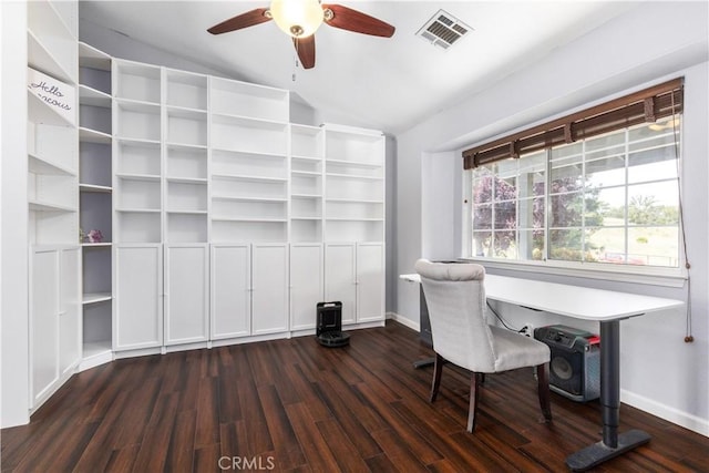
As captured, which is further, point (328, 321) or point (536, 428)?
point (328, 321)

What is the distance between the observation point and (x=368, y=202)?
14.0ft

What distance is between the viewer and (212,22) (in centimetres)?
291

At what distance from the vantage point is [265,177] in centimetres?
364

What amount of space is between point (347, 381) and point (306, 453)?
34.6 inches

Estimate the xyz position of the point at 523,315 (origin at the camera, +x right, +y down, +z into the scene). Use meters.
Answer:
(1.55, 0.72, 2.99)

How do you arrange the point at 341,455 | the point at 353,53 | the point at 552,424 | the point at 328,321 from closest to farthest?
the point at 341,455, the point at 552,424, the point at 353,53, the point at 328,321

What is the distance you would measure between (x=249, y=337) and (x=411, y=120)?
10.3ft

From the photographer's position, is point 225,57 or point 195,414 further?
point 225,57

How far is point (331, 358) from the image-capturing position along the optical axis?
120 inches

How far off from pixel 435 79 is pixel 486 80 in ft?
1.50

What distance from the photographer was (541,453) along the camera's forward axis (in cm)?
172

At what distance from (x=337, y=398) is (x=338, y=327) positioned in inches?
54.6

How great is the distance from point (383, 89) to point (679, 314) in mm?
2995

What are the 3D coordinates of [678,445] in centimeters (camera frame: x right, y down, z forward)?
(177, 114, 179)

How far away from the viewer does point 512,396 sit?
2.35 meters

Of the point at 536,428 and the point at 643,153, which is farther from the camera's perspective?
the point at 643,153

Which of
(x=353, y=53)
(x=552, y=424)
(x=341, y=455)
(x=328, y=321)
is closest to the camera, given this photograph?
(x=341, y=455)

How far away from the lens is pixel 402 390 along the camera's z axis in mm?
2424

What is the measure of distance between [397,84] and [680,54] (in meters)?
2.09

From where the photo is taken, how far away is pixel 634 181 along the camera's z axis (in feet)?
7.72

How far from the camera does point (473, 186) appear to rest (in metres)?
3.91

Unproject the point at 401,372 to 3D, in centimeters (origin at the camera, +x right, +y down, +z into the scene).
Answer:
(40, 114, 274)
